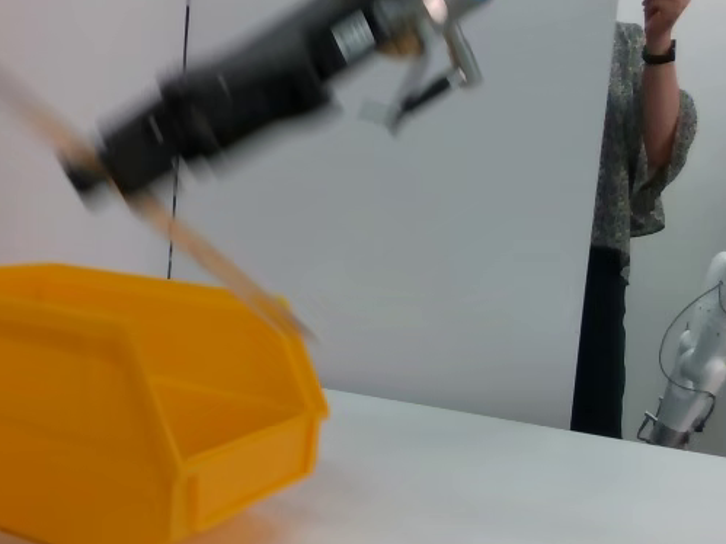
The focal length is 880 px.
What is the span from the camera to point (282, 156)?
2.791 feet

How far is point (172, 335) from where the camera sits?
531mm

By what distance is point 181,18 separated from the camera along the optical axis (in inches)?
33.72

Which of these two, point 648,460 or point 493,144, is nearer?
point 648,460

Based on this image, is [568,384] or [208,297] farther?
[568,384]

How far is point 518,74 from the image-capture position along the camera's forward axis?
80.0 centimetres

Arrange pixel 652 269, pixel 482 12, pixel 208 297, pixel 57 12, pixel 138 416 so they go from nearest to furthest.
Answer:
pixel 138 416, pixel 208 297, pixel 57 12, pixel 482 12, pixel 652 269

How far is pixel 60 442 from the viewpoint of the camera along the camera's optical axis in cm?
41.4

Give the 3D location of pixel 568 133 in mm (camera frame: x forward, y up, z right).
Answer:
(795, 123, 180)

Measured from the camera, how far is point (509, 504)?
563 millimetres

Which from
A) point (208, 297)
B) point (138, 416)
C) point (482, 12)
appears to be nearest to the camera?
point (138, 416)

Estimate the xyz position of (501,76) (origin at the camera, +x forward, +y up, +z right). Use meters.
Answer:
(0.803, 0.176, 0.123)

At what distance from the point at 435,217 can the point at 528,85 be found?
14.3 cm

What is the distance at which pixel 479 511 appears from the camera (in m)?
0.542

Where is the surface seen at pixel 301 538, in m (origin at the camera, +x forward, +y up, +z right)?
(0.475, -0.143, -0.033)

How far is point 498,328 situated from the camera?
81.8 centimetres

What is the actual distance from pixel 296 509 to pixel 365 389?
0.333m

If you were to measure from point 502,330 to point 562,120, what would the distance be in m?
0.196

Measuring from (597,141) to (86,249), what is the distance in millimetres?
453

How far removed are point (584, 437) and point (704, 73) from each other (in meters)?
1.578

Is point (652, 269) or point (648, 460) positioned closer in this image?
point (648, 460)

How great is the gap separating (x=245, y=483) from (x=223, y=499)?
1.9cm

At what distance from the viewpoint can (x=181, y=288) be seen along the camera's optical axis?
20.82 inches
